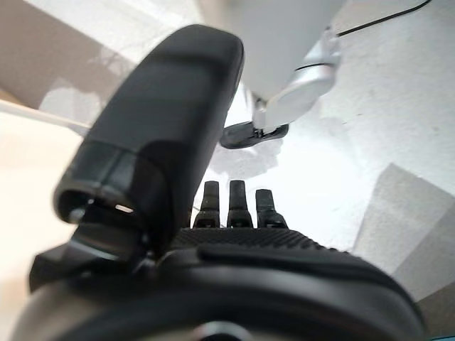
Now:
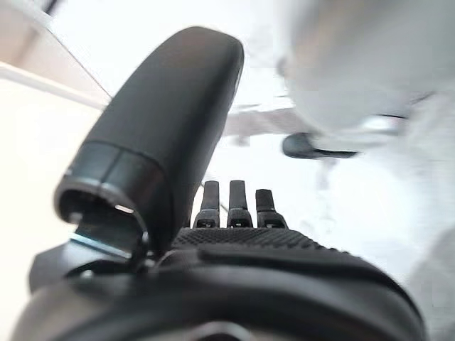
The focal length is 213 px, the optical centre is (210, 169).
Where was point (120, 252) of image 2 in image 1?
moved
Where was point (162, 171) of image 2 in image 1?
on the gripper
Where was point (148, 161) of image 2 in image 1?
on the gripper
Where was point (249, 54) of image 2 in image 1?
hidden
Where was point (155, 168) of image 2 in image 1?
on the gripper
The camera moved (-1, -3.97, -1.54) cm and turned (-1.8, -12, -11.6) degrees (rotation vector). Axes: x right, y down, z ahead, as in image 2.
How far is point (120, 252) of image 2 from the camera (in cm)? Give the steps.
Same point in image 1: it moved, so can't triangulate
Depth ≈ 4.6 cm
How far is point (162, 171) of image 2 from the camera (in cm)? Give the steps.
Same point in image 1: it moves with the camera, so can't triangulate
Depth ≈ 4.7 cm
